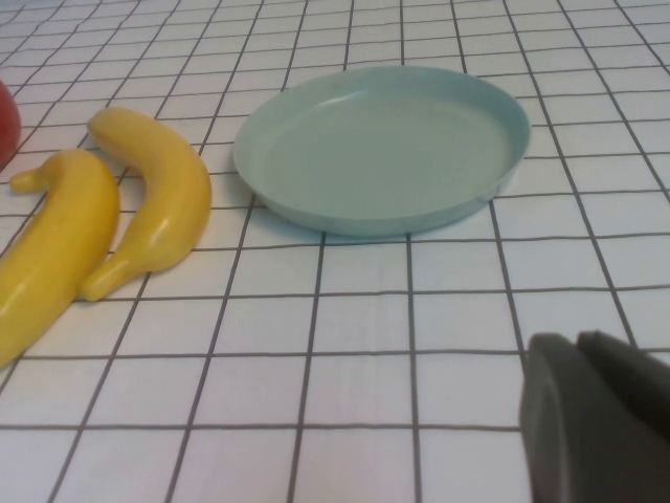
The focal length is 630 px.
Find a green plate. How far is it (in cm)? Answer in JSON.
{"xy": [382, 147], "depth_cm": 46.8}
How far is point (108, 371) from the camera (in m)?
0.328
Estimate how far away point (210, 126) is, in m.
0.538
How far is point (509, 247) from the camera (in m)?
0.370
